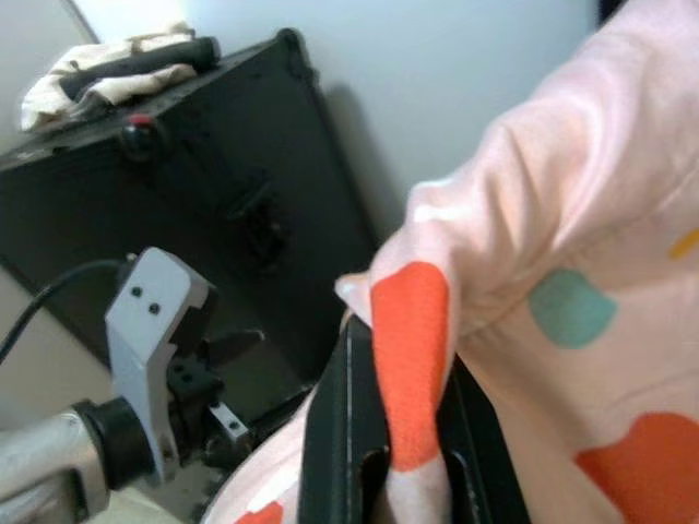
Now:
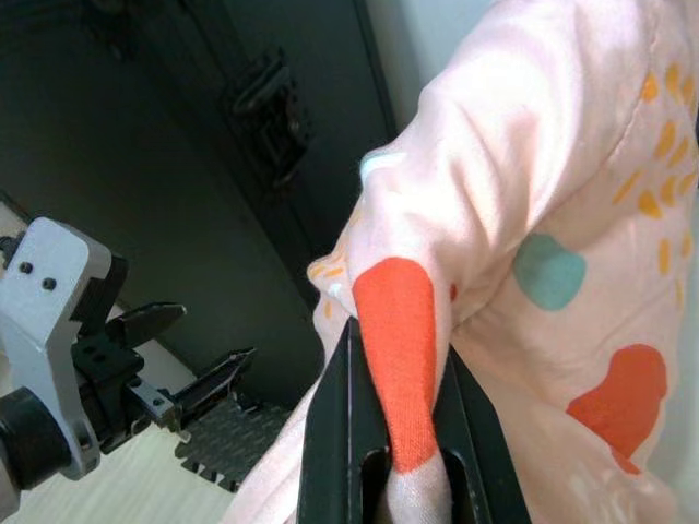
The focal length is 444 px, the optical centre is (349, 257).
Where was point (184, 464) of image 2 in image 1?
out of view
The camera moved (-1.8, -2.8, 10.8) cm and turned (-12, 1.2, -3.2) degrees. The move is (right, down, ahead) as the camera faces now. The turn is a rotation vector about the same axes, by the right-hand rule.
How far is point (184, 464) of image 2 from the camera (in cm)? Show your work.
In image 1: out of view, so can't triangulate
Depth by eye ≈ 86.8 cm
